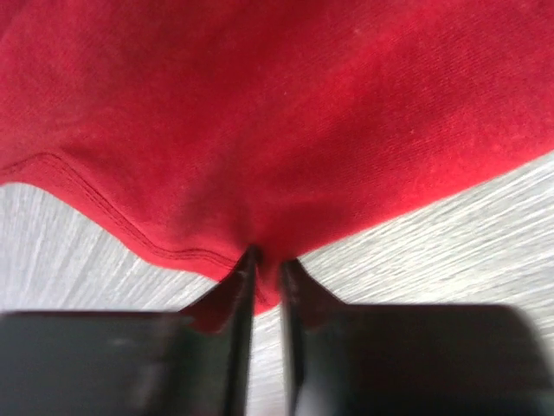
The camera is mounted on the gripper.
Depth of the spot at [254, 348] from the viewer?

23.0 centimetres.

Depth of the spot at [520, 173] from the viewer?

10.1 centimetres.

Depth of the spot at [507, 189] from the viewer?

10.6 centimetres.

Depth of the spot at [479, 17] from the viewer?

7.6 centimetres.

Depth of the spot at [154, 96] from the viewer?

10.3 centimetres.

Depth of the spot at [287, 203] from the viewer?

12.0 centimetres.

